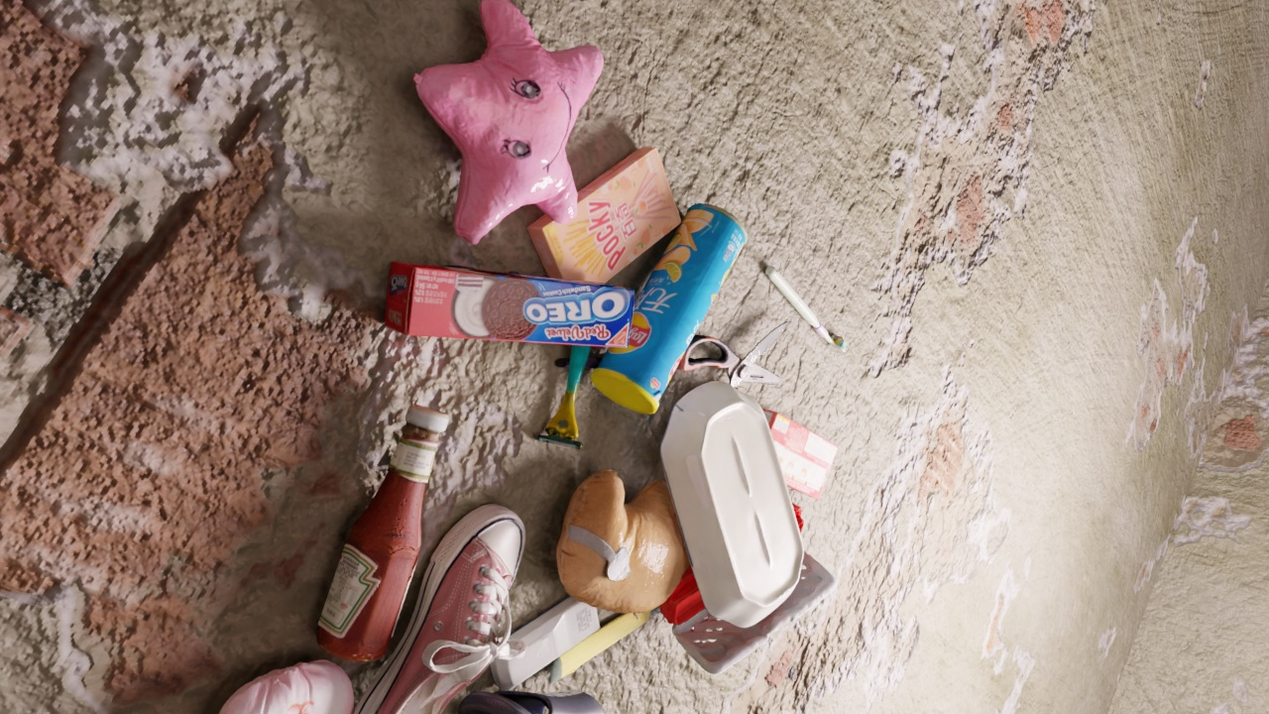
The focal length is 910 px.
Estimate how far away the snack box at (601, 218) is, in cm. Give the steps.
Opposite edges: (545, 271), (669, 183)
Real span parallel to the image plane: about 14.3 cm
Apparent span = sqrt((669 - 545)^2 + (271 - 183)^2) = 152 px
Depth = focal length * real span / apparent span = 910 * 14.3 / 152 = 85.6 cm
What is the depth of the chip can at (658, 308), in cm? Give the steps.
Opposite edges: (718, 207), (616, 403)
Real span parallel to the image plane: about 21.9 cm
Apparent span = sqrt((718 - 616)^2 + (403 - 207)^2) = 221 px
Depth = focal length * real span / apparent span = 910 * 21.9 / 221 = 90.2 cm
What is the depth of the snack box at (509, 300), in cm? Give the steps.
Opposite edges: (385, 297), (631, 320)
Real span parallel to the image plane: about 20.8 cm
Apparent span = sqrt((631 - 385)^2 + (320 - 297)^2) = 247 px
Depth = focal length * real span / apparent span = 910 * 20.8 / 247 = 76.6 cm
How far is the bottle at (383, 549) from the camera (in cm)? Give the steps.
Opposite edges: (430, 408), (344, 660)
Real span parallel to the image plane: about 21.7 cm
Apparent span = sqrt((430 - 344)^2 + (660 - 408)^2) = 266 px
Depth = focal length * real span / apparent span = 910 * 21.7 / 266 = 74.2 cm
